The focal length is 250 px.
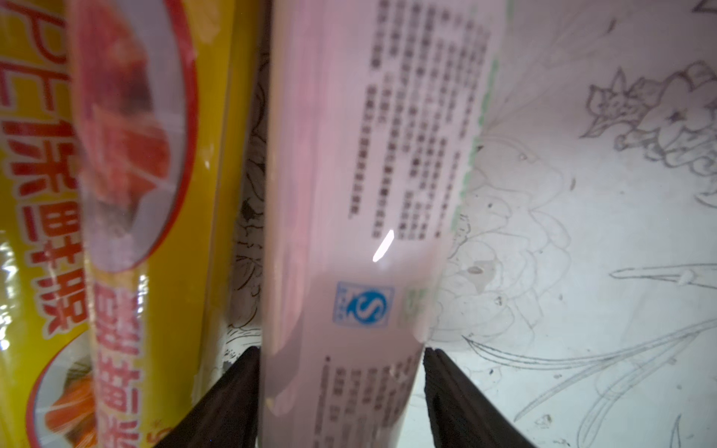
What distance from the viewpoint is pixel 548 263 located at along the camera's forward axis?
92mm

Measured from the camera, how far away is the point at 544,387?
0.107 m

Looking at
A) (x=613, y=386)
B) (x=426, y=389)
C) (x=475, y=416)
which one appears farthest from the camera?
(x=613, y=386)

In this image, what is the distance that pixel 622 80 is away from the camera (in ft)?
0.245

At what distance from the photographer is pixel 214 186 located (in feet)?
0.217

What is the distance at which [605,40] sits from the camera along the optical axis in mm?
72

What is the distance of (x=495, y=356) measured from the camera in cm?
10.5

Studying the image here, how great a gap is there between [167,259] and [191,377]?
44 millimetres

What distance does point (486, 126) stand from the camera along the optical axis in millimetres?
82

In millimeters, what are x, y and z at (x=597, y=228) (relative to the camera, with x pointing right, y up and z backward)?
(87, -3, -87)

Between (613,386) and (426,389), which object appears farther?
(613,386)

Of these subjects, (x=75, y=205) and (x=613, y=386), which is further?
(x=613, y=386)

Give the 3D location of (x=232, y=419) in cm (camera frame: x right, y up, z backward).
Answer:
(-3.0, -4.9, -6.5)

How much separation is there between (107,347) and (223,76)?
0.251 ft

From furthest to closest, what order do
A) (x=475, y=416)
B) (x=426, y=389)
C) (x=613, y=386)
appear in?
(x=613, y=386) > (x=426, y=389) > (x=475, y=416)

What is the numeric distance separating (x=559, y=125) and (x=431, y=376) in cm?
8.6

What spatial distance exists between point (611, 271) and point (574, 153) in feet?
0.147

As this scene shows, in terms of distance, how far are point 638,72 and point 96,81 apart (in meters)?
0.140

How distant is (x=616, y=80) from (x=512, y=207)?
4.4cm

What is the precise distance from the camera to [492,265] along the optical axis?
0.094 metres

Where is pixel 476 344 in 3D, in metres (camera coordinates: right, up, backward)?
(0.053, -0.049, -0.104)

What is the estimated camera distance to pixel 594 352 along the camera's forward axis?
3.95 inches

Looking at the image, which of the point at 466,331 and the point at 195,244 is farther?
the point at 466,331
